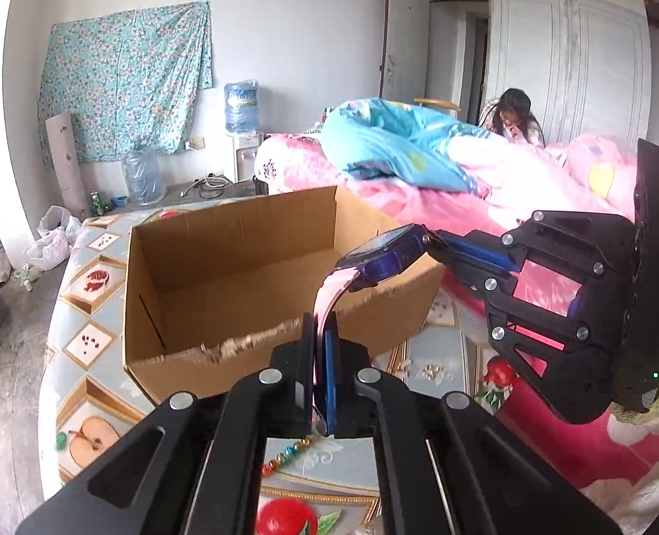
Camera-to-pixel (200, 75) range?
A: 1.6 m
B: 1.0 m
A
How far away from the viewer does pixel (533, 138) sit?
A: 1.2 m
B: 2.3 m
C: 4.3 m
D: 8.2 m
A
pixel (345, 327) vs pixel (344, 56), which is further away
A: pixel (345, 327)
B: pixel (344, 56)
B
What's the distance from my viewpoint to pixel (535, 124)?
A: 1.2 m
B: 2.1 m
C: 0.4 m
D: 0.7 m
A
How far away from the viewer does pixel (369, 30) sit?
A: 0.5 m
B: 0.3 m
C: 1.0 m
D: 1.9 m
D
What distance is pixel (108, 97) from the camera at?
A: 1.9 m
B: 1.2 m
B
